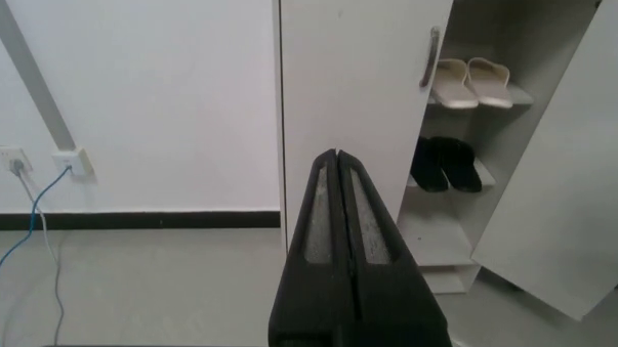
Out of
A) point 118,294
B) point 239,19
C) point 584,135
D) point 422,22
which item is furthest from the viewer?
point 118,294

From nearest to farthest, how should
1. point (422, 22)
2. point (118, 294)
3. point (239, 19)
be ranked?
point (422, 22)
point (239, 19)
point (118, 294)

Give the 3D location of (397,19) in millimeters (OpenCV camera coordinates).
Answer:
(122, -212, 465)

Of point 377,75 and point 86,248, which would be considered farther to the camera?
point 86,248

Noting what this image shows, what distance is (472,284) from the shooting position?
95.6 cm

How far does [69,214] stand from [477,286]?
1.22 meters

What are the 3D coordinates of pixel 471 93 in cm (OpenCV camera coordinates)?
(29.7, -14.6, 61.1)

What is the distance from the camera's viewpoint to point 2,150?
34.53 inches

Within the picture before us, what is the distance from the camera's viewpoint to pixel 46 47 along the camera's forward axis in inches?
28.52

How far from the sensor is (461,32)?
0.75 m

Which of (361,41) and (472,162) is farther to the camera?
(472,162)

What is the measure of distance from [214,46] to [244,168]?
13.18 inches

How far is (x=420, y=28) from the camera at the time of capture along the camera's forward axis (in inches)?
18.67

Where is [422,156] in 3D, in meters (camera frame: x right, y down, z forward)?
(0.272, -0.042, 0.805)

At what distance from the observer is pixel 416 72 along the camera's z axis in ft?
1.69

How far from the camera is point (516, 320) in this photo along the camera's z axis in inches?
34.64

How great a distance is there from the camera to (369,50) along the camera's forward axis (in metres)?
0.49

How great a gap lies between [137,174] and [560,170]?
3.259 feet

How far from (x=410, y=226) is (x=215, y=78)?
633 mm

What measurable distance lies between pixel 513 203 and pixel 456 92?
27.2 centimetres

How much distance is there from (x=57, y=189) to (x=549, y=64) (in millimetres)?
1226

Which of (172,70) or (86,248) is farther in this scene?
(86,248)

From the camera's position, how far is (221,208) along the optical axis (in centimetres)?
102.4
